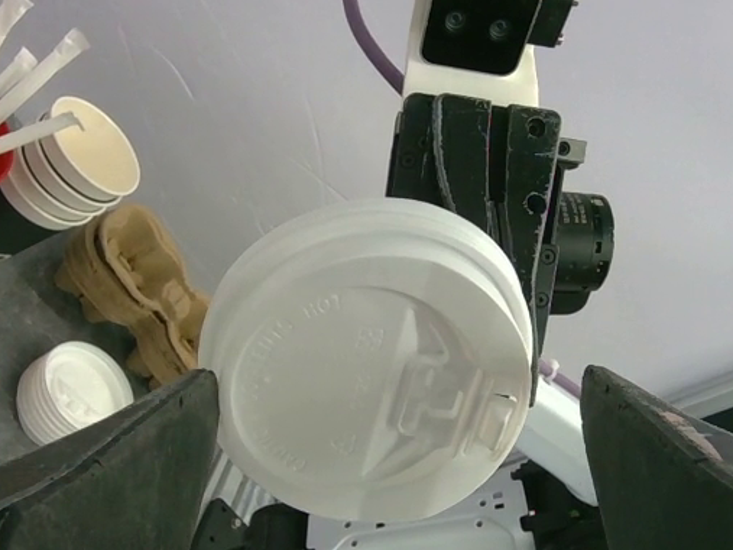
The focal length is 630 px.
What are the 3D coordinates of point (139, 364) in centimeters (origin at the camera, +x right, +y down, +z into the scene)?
(-23.4, 9.2, 65.7)

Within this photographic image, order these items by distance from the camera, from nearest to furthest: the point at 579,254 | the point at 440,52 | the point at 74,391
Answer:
1. the point at 440,52
2. the point at 579,254
3. the point at 74,391

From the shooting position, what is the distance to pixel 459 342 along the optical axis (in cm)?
15.0

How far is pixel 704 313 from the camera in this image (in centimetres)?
74.3

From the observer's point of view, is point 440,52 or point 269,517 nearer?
point 440,52

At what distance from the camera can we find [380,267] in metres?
0.141

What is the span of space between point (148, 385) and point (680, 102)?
0.638 metres

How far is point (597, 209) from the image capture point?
1.103 feet

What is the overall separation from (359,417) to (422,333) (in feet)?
0.094

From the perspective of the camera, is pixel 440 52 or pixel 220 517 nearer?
pixel 440 52

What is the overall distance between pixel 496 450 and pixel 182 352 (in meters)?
0.522

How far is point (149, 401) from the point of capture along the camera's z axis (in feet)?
0.390

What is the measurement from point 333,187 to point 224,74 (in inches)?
6.61

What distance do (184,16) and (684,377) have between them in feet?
2.408

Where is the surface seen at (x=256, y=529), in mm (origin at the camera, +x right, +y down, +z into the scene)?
(-100, 233, 571)

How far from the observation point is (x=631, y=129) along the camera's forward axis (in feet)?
2.160

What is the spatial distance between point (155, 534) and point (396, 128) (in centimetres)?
18.8

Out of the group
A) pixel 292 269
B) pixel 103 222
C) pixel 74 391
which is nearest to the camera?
pixel 292 269

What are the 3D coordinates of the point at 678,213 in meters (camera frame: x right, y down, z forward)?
(0.356, -0.070, 0.693)

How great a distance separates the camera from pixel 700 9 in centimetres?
60.2

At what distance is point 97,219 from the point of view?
24.37 inches

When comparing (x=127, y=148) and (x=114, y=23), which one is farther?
(x=114, y=23)

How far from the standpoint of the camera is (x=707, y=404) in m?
0.775
